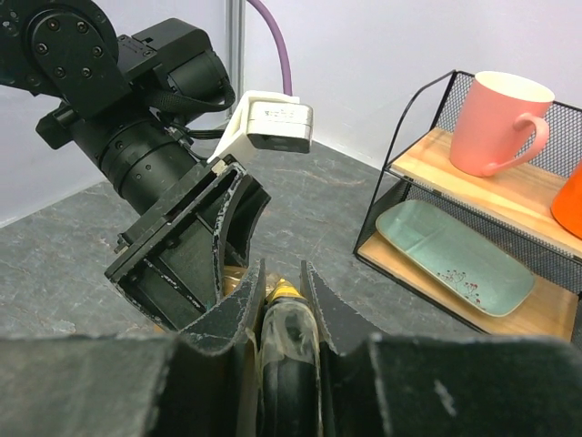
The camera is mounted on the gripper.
Estimate how far from the lens the spot at pixel x=395, y=411 is. (Unit: centimeters) Answer: It's 3.1 cm away.
the camera and the spot at pixel x=39, y=17 more than 30 cm apart? Answer: No
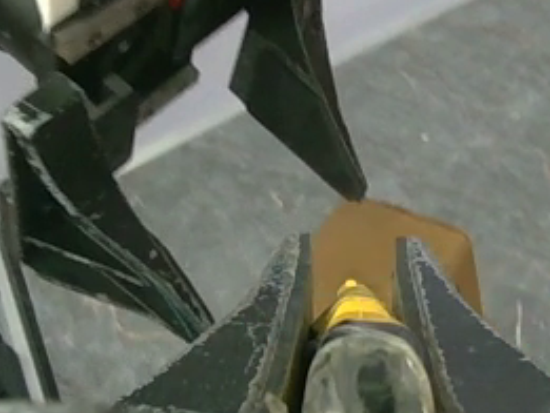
Estimate how far from the lens the spot at pixel x=525, y=220 is. (Unit: centimeters) Answer: It's 66.0 cm away.
the camera and the spot at pixel x=371, y=241 more than 20 cm apart? Answer: Yes
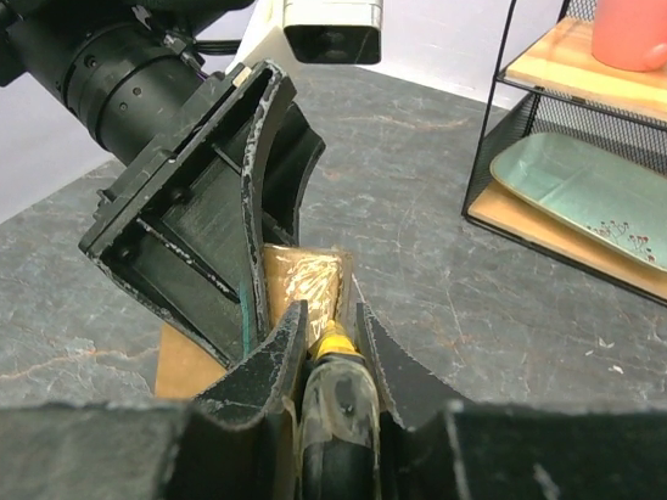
Estimate how far from the lens the spot at pixel x=61, y=340 is. (Unit: centimeters) Answer: It's 41.5 cm away.
the camera and the spot at pixel x=162, y=213 more than 27 cm apart? Answer: No
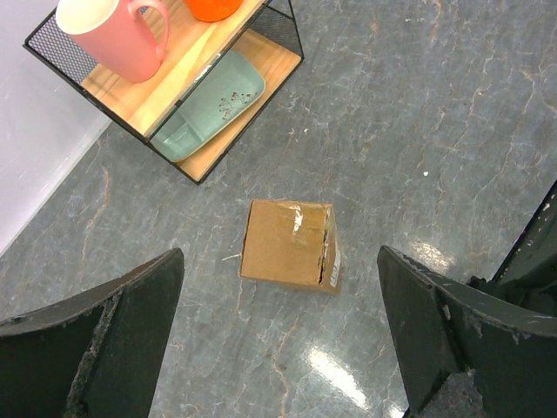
Estimate how far from the lens the spot at pixel x=364, y=243 is. (Unit: centimeters) Answer: It's 50.6 cm away.
the camera and the spot at pixel x=190, y=192 more than 34 cm apart? Answer: Yes
